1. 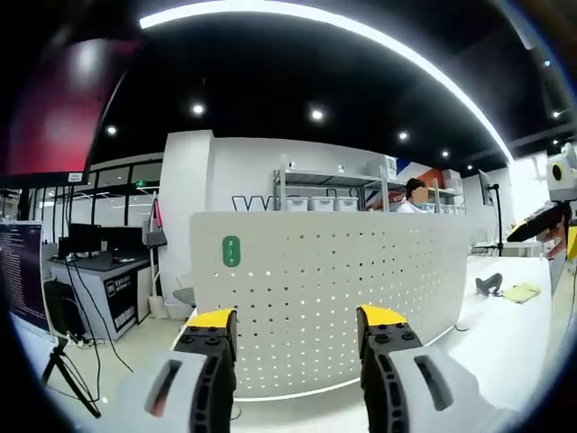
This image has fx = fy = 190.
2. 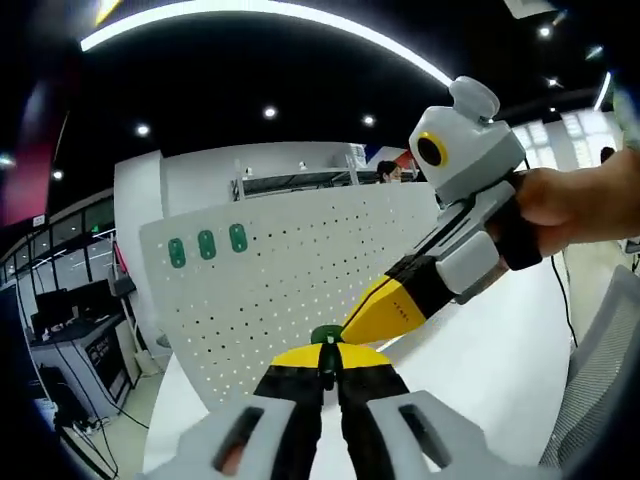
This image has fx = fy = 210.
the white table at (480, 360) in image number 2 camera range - 270 mm.
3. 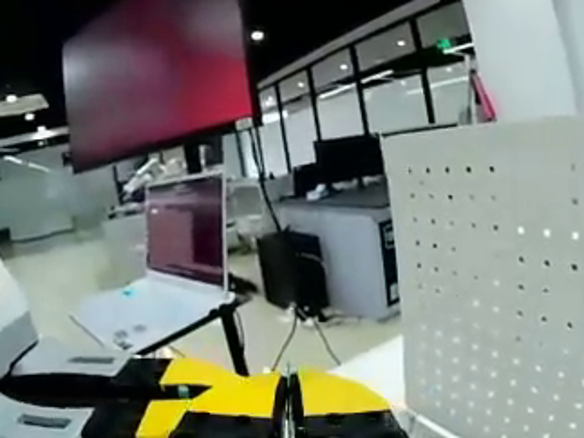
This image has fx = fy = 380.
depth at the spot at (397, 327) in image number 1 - 73 mm.
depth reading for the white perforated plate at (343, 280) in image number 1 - 296 mm.
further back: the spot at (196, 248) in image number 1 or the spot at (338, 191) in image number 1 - The spot at (338, 191) in image number 1.
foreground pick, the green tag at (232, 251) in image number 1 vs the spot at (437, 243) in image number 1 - The green tag at (232, 251) in image number 1.
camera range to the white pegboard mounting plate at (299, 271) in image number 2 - 356 mm.
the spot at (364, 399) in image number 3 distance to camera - 88 mm.
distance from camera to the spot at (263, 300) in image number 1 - 266 mm.
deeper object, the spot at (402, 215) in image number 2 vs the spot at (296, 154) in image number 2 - The spot at (296, 154) in image number 2.
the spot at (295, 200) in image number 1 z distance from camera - 2248 mm.
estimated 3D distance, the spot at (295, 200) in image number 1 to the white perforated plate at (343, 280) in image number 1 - 1982 mm.
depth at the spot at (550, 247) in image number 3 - 254 mm.
